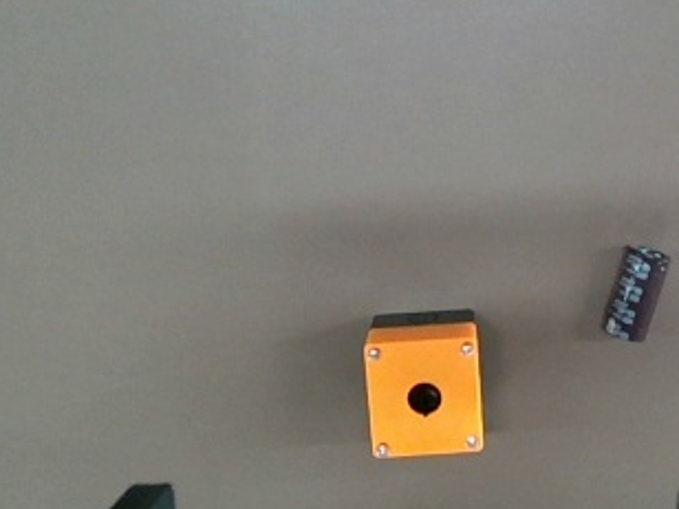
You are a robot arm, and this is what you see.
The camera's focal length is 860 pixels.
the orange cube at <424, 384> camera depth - 55.4 cm.
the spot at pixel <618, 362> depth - 59.3 cm.
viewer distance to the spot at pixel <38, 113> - 60.2 cm.
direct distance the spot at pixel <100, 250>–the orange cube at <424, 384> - 24.2 cm.
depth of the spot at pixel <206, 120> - 58.9 cm.
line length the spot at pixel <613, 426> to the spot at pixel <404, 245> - 20.3 cm.
